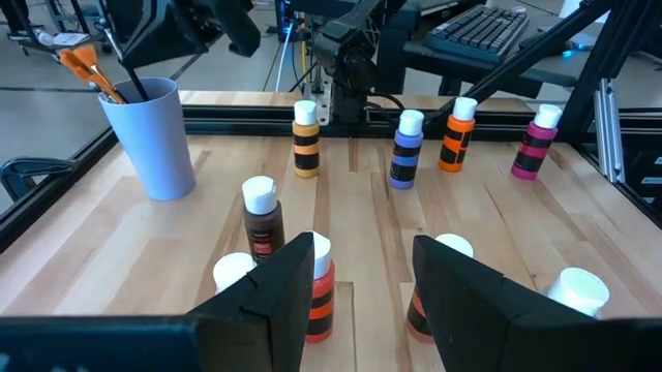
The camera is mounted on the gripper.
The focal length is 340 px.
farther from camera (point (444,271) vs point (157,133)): point (157,133)
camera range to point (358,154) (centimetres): 50.2
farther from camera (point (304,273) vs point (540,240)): point (540,240)
